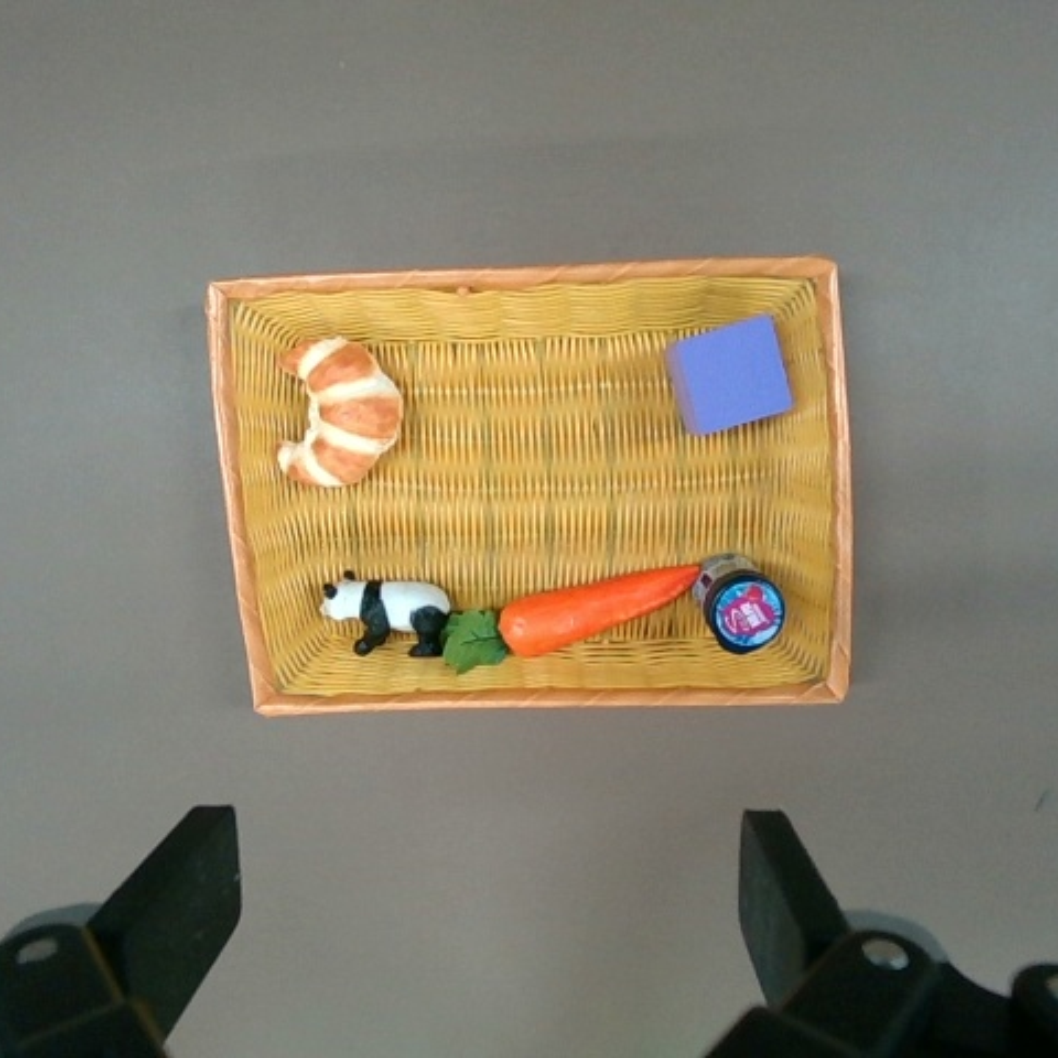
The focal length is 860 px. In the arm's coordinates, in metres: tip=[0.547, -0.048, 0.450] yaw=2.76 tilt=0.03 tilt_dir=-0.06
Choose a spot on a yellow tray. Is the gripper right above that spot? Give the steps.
Yellow tray: at (536, 276)
Spot straight below the gripper: (549, 563)
Offset right in the picture ≈ -0.004 m
Offset up in the picture ≈ 0.188 m
Picture right, in the arm's axes = (cos(yaw), sin(yaw)) = (cos(2.76), sin(2.76)) = (-0.928, 0.372)
Picture up, in the arm's axes = (-sin(yaw), cos(yaw)) = (-0.372, -0.928)
Move = offset right × picture right + offset up × picture up = -0.004 × (-0.928, 0.372) + 0.188 × (-0.372, -0.928) = (-0.066, -0.176) m
Target = tip + move = (0.547, -0.048) + (-0.066, -0.176) = (0.481, -0.224) m
Distance to move = √((-0.066)² + (-0.176)²) = 0.188 m
Lined up (within 0.02 m)? 0.188 ≥ 0.02, so no
